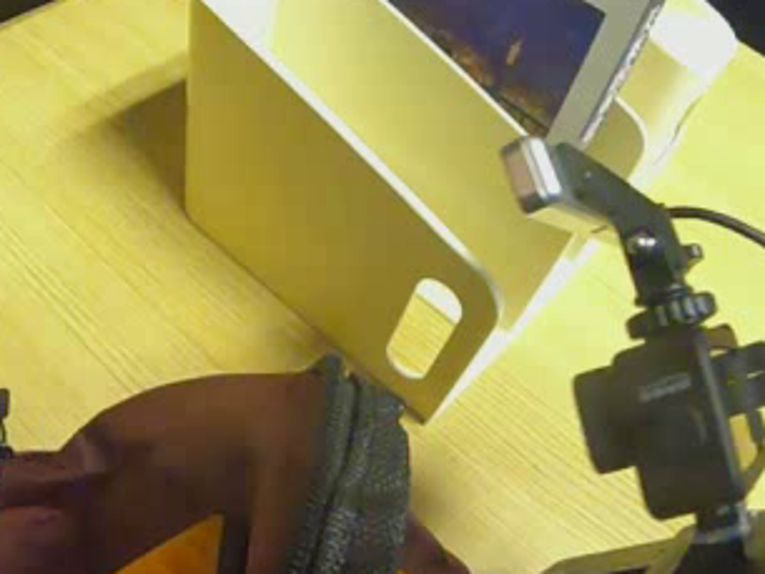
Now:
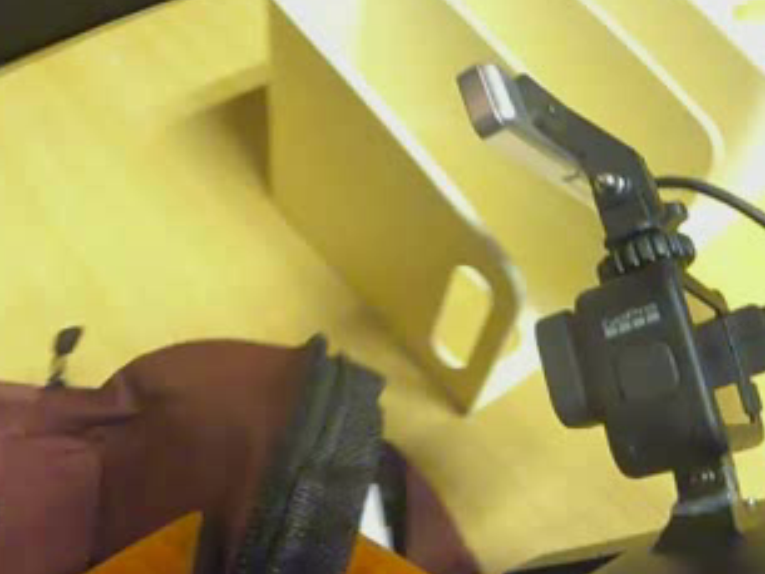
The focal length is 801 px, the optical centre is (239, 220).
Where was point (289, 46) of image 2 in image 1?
[222, 59]
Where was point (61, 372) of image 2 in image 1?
[3, 438]
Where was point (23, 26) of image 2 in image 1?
out of view
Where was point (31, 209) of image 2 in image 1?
out of view
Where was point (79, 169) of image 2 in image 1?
out of view
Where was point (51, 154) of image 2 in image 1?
out of view
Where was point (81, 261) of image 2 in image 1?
out of view
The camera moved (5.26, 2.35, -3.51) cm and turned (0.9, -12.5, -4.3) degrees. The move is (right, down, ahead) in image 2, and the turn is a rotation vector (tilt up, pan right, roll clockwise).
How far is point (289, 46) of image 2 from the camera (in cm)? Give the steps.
In image 1: (222, 59)
Lens distortion: too large to triangulate
Estimated depth ~ 41.0 cm
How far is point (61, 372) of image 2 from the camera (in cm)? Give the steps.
In image 1: (3, 438)
Lens distortion: too large to triangulate
Estimated depth ~ 44.1 cm
